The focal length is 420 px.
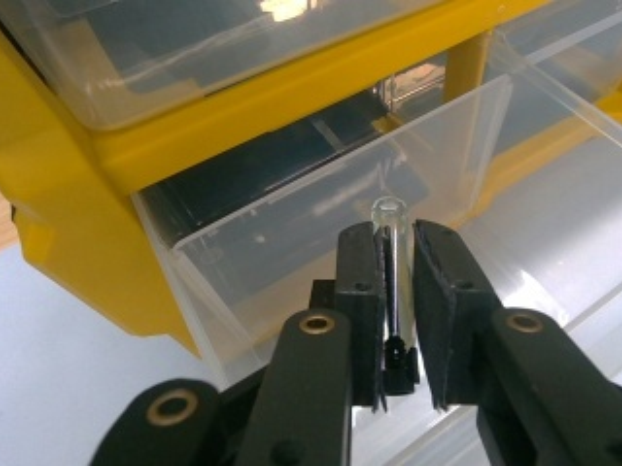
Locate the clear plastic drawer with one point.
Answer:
(558, 204)

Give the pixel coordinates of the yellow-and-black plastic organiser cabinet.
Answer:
[55,166]

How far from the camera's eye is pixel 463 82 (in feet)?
0.49

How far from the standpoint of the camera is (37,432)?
19.1cm

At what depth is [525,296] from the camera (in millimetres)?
189

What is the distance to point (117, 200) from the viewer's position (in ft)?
0.33

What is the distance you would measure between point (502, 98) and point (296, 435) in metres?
0.12

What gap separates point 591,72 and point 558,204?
0.07m

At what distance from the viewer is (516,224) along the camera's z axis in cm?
21.0

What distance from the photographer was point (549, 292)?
0.617ft

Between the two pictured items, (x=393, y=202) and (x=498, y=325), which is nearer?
(x=498, y=325)

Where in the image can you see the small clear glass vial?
[389,282]

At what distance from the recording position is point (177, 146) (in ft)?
0.34

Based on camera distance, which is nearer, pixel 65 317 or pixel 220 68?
pixel 220 68

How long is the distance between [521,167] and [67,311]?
24.2cm

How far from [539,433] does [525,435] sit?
1.2cm

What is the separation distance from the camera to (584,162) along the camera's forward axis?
0.23 metres

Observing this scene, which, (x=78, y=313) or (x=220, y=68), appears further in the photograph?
(x=78, y=313)

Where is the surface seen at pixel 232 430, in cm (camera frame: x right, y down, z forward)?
(-1.2, 3.0, 6.5)

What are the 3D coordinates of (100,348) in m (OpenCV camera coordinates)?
(-0.099, 0.054, 0.208)
